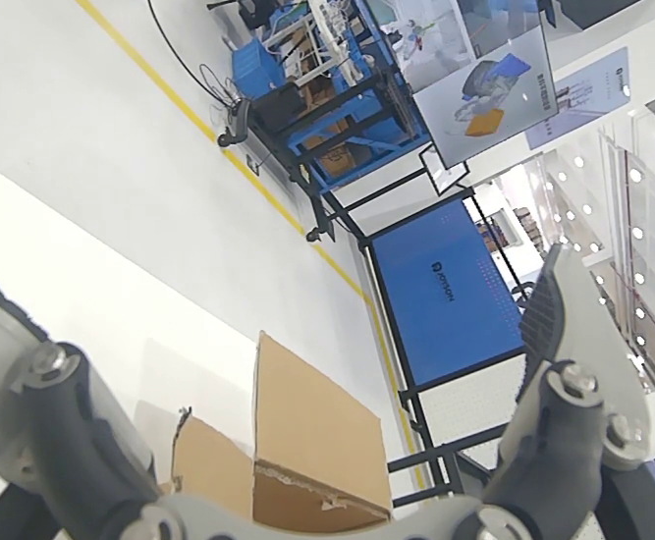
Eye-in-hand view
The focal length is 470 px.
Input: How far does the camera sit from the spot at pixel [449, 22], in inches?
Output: Maybe 94.1 inches.
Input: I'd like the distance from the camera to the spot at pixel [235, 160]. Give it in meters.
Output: I'd say 2.592 meters.
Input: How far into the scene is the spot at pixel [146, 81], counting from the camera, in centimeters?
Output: Maybe 208.1 centimeters.
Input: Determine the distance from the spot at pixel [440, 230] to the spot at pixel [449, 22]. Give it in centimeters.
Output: Close to 188.9 centimeters.
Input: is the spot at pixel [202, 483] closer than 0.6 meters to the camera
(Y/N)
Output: Y.
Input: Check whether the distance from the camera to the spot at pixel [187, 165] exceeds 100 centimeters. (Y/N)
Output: Y.
